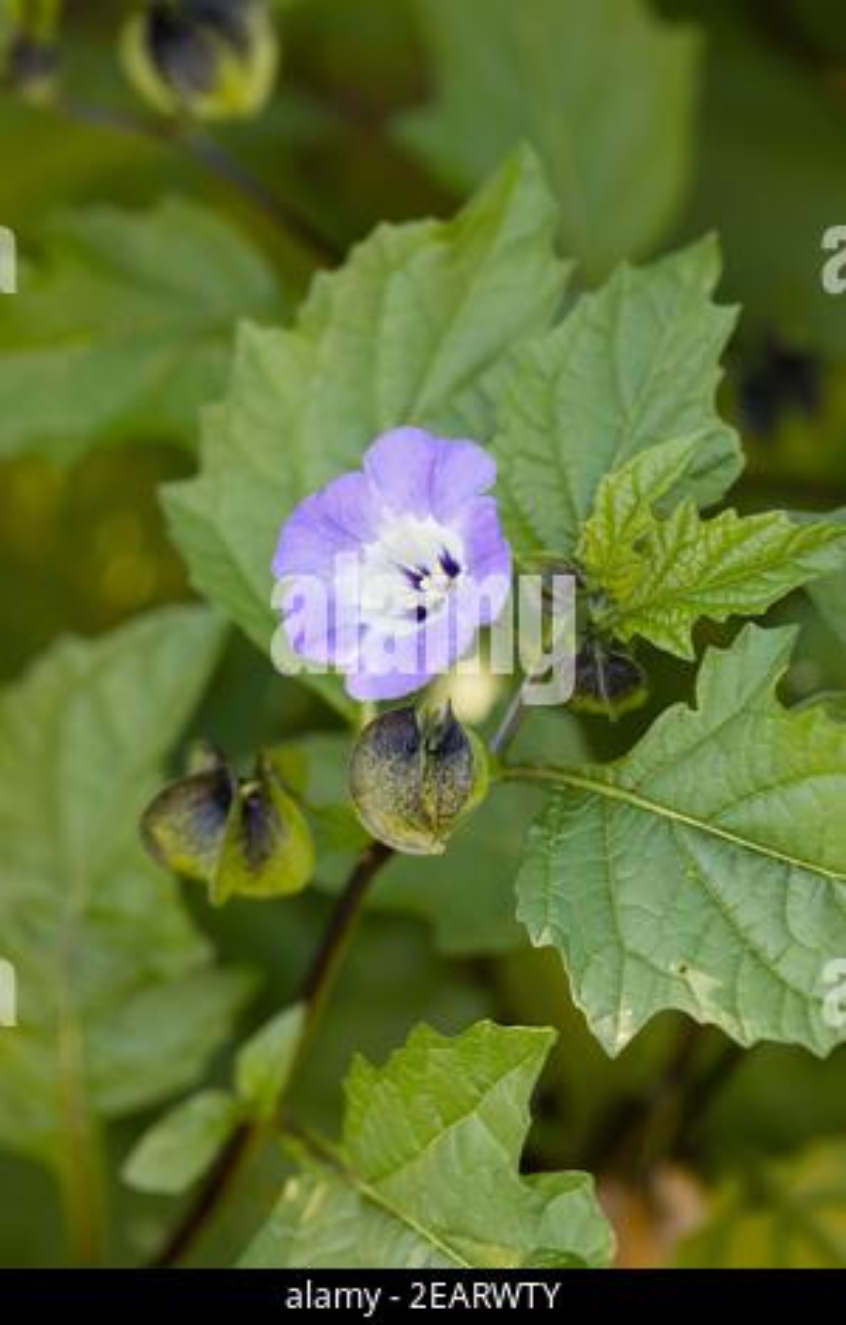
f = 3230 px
Input: Quick one: is the seed pod at pixel (232, 833) under 4 centimeters wide? Answer yes or no.
Output: yes
Input: What gripper opening do I need for the purple flower at pixel (396, 565)?
Output: 3.3 centimeters
